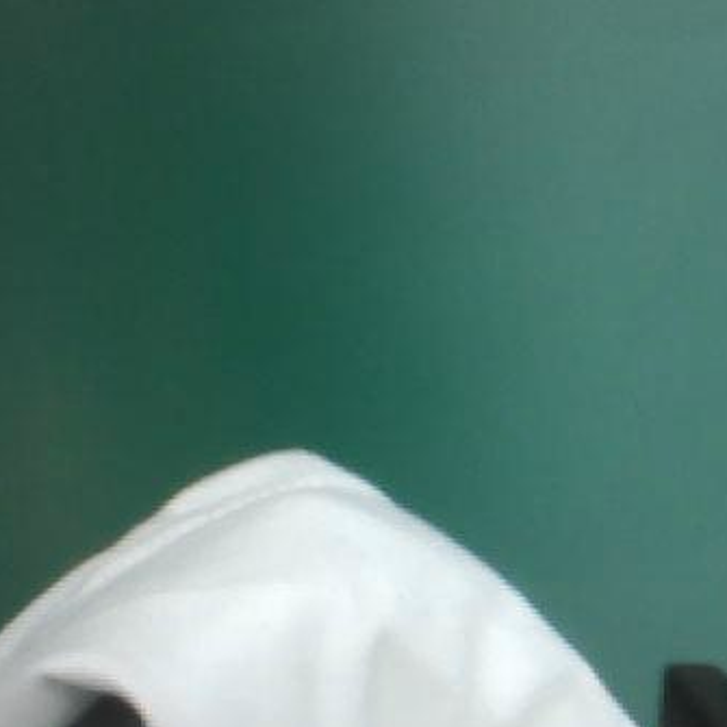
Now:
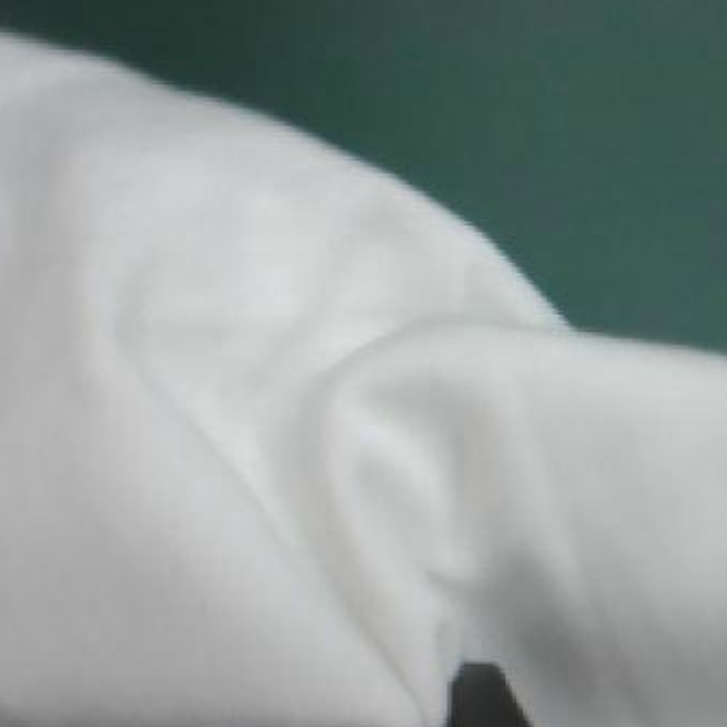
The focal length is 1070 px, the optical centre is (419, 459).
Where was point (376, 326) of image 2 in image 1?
out of view
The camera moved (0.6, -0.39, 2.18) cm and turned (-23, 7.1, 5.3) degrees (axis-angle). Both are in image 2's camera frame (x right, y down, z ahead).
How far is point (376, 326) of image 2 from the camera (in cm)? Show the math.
In image 1: out of view, so can't triangulate
Depth by eye ≈ 12.8 cm
